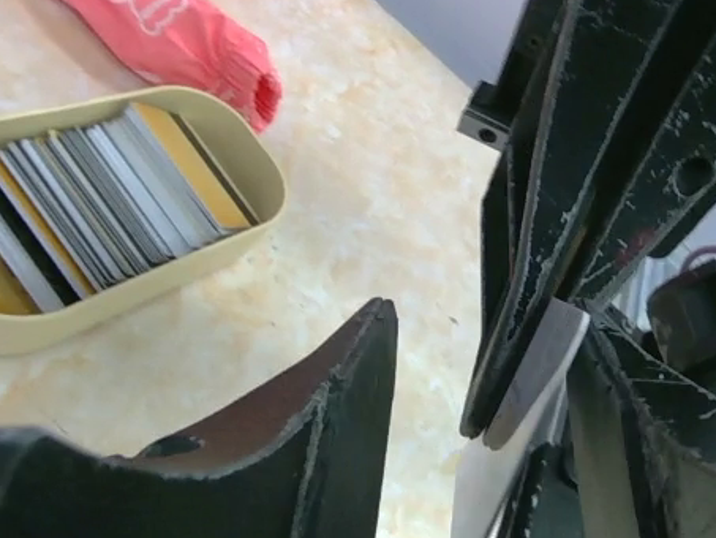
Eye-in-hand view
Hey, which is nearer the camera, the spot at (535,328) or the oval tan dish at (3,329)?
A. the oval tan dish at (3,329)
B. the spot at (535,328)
B
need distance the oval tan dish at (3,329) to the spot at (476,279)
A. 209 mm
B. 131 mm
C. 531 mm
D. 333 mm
D
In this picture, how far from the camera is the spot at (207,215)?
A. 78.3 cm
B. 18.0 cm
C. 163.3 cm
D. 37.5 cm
D
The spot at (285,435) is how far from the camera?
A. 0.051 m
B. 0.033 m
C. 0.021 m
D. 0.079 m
D
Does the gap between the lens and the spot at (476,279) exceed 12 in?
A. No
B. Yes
B
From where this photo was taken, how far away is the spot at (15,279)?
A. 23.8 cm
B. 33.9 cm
B
